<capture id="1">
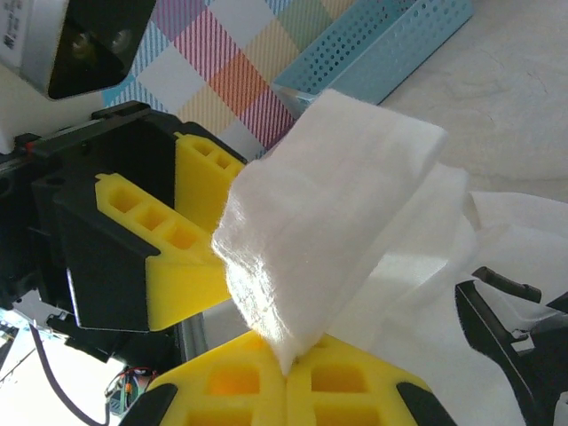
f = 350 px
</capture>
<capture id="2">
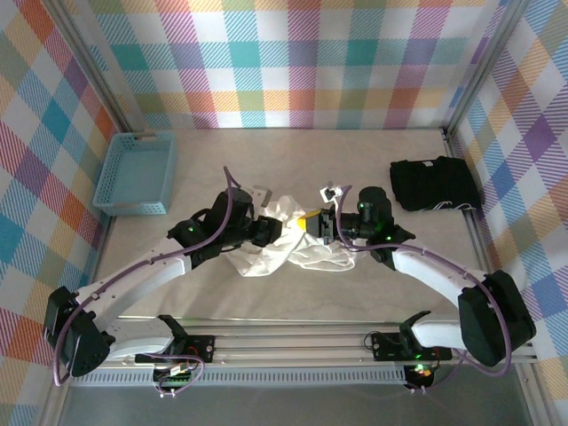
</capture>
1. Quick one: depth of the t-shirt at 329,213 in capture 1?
Approx. 7.5 centimetres.
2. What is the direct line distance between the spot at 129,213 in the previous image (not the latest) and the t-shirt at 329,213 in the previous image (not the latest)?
Approx. 7.5 centimetres.
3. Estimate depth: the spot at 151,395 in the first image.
Approx. 6.1 centimetres.
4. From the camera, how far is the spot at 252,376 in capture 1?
Approx. 7.0 centimetres.
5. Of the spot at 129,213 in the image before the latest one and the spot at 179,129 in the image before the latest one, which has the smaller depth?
The spot at 129,213 in the image before the latest one.
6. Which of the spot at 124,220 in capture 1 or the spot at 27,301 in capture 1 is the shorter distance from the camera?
The spot at 124,220 in capture 1.
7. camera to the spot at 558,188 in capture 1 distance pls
Approx. 28.4 centimetres.
